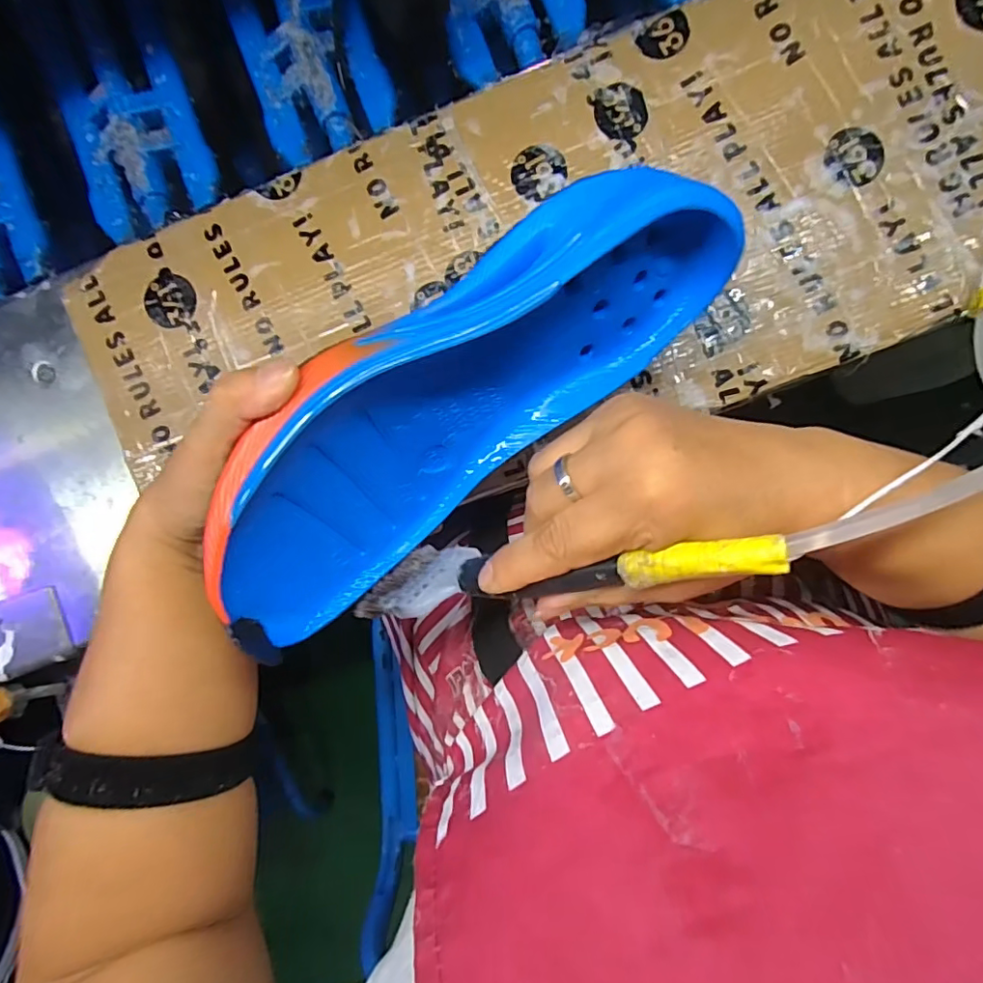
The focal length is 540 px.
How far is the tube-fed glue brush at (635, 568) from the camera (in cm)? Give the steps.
Edge pixels: (362, 598), (788, 546)
Real size across the view ≈ 16.6 cm
Size in pixels = √((788 - 362)² + (598 - 546)²) = 429 px
Depth = focal length × real size / size in pixels = 540 × 16.6 / 429 = 20.9 cm
